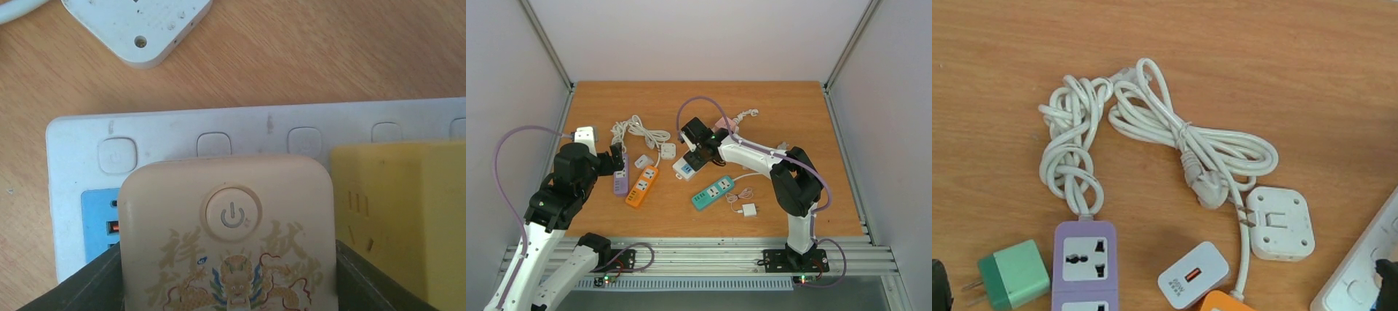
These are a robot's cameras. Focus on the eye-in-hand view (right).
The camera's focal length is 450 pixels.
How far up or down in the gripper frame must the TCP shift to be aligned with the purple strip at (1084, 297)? Down 0.185 meters
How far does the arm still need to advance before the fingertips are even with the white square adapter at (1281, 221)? 0.258 meters
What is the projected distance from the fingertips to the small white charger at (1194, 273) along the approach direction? 0.177 meters
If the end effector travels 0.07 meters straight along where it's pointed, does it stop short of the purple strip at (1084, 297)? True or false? True
